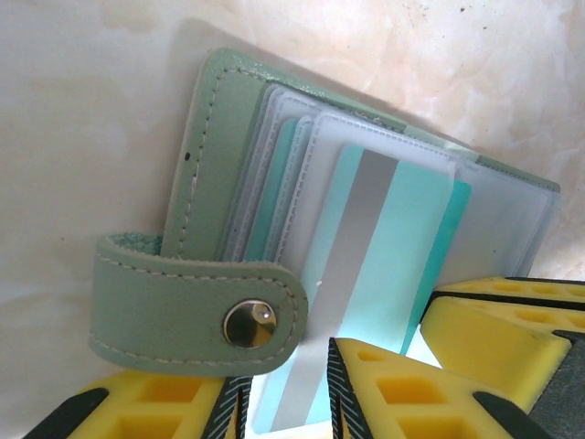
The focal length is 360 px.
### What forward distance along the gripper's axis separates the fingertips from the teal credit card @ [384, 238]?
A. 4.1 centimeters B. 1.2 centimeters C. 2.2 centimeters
C

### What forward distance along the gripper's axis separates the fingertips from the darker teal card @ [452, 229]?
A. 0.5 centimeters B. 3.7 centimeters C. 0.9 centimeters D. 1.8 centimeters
B

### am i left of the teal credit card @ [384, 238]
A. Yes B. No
A

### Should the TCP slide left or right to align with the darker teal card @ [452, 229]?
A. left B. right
B

